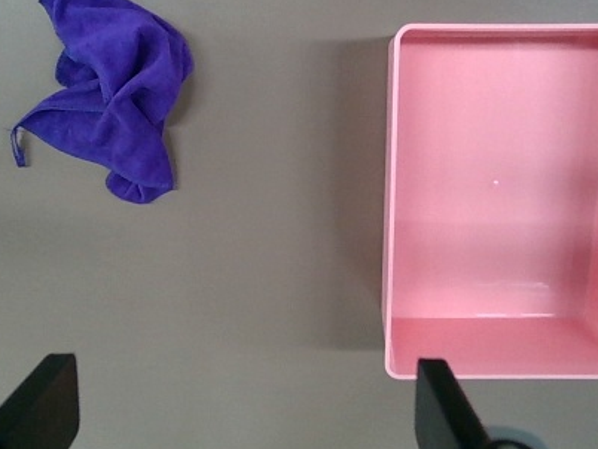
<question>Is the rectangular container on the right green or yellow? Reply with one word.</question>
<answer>Pink</answer>
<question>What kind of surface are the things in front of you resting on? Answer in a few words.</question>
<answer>A plain grey surface</answer>
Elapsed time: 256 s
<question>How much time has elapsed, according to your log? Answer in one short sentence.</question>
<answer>256 seconds have elapsed.</answer>
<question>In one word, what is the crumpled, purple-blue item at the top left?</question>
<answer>Cloth</answer>
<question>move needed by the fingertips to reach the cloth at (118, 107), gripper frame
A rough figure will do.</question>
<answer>Measured from the fingertips in the gripper frame, the cloth at (118, 107) lies 15 centimeters to the left, 6 centimeters up and 39 centimeters forward.</answer>
